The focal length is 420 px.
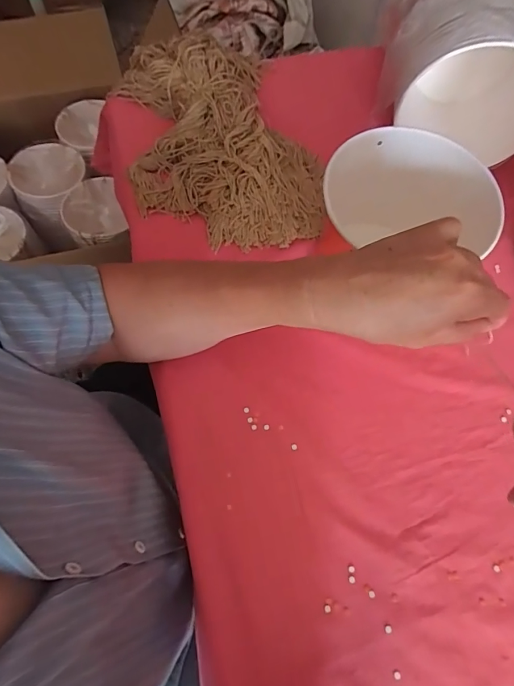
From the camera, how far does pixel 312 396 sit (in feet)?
1.416

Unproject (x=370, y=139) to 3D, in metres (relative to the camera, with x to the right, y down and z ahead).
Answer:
(0.113, -0.204, 0.414)

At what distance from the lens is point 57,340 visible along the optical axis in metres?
0.339

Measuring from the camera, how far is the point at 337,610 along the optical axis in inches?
14.46

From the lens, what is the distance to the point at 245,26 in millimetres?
984

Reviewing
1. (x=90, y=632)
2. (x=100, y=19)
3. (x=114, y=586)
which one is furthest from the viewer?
(x=100, y=19)

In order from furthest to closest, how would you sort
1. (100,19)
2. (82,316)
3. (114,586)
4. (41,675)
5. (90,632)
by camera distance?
(100,19), (82,316), (114,586), (90,632), (41,675)

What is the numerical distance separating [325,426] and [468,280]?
0.684 feet

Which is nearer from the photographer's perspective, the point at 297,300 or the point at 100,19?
the point at 297,300

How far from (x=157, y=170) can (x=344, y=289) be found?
36.4 centimetres

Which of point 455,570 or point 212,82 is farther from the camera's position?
point 212,82

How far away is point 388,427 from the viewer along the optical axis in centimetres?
42.8

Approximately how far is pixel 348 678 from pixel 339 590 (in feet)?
0.204

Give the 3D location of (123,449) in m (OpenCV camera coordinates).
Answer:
(-0.124, 0.099, 0.388)

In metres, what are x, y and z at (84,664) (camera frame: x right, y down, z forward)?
(-0.112, 0.209, 0.274)

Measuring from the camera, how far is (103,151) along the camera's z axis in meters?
0.703

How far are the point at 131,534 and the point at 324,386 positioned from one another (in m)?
0.228

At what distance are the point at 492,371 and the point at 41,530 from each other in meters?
0.449

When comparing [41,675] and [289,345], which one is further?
[289,345]

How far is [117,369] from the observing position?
2.334 feet

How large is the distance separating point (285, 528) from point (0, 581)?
235 millimetres

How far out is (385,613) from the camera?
0.367m

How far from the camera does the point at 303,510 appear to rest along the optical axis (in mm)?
399
